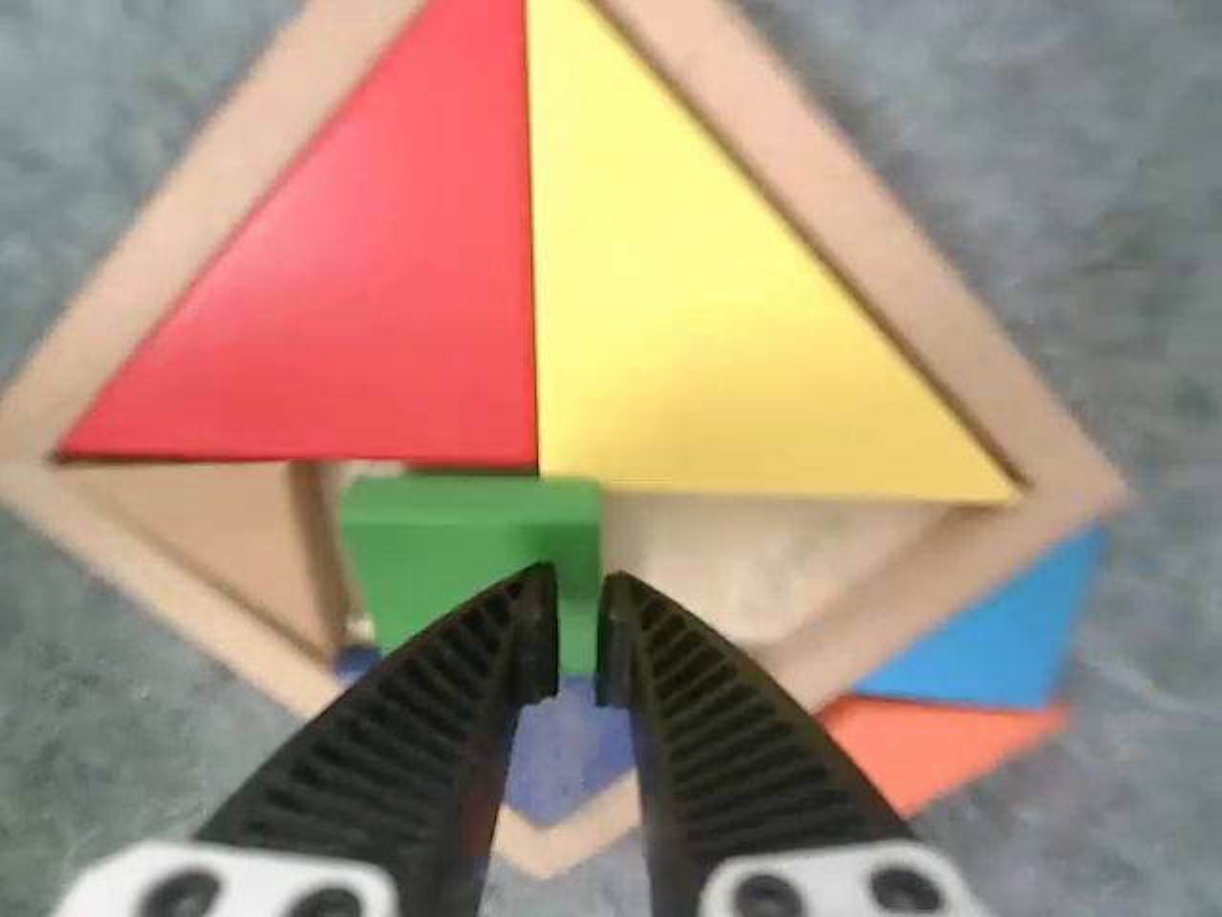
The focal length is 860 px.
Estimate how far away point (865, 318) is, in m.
0.115
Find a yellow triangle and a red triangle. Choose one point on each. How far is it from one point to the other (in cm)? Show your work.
Yellow triangle: pixel (711, 362), depth ≈ 11.7 cm
Red triangle: pixel (358, 323), depth ≈ 11.5 cm
Offset in the image plane ≈ 4.8 cm
Depth offset = 11.7 - 11.5 = 0.2 cm
Total distance = √(offset in the image plane² + depth offset²) = √(4.8² + 0.2²) = 4.8 cm
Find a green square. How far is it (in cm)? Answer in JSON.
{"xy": [430, 539], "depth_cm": 12.0}
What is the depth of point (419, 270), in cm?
11.2
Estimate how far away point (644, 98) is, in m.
0.105
